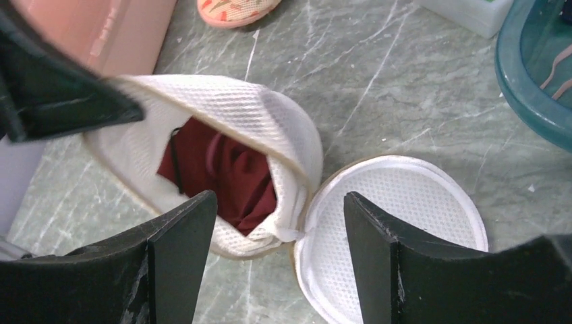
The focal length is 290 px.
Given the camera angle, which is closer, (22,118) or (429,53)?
(22,118)

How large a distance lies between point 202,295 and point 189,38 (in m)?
0.427

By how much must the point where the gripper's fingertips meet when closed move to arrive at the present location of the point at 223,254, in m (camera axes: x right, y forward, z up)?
(-0.049, 0.089, -0.058)

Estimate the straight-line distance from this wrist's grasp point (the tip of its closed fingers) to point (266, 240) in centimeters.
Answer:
9.6

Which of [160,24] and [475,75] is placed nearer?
[475,75]

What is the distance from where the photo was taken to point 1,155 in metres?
0.585

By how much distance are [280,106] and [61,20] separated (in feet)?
1.219

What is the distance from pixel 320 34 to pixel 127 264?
1.288ft

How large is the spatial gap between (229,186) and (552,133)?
241mm

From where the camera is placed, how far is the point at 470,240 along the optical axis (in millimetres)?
239

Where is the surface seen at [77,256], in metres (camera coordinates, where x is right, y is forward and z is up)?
(-0.051, 0.068, -0.023)

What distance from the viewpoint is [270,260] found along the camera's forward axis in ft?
1.084

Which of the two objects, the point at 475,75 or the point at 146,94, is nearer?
the point at 146,94

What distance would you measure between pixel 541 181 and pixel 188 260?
28.9cm

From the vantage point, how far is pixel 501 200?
255 mm

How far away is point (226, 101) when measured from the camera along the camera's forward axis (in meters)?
0.221

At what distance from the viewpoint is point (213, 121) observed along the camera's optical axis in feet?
0.709

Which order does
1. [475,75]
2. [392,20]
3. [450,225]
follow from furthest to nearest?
[392,20], [475,75], [450,225]

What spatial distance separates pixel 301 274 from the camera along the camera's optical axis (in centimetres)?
25.2

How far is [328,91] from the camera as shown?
366mm

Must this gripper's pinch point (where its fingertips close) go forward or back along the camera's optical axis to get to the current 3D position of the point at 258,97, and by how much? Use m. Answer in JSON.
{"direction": "forward", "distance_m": 0.075}

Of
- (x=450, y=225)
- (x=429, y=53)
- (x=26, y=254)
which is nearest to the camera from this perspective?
(x=450, y=225)

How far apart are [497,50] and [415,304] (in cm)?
22.6

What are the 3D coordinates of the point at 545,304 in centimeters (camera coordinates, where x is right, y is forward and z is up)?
(3.1, 3.6, -1.8)

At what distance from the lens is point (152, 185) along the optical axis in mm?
257

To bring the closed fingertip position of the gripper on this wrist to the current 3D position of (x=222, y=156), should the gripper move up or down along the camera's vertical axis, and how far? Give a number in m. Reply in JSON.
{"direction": "up", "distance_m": 0.023}

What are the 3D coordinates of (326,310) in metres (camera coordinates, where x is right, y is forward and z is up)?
(0.030, 0.248, -0.128)
